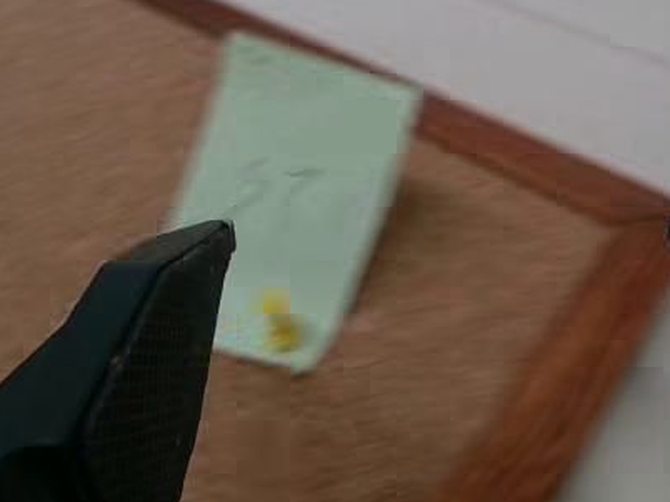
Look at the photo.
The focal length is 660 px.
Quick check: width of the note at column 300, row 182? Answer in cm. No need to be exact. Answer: 5
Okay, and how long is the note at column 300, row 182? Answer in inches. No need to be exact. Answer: 3
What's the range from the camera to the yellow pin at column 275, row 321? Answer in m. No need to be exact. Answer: 0.15
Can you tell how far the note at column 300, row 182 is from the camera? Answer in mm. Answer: 158
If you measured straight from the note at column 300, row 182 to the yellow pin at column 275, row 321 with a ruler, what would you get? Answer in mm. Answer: 33
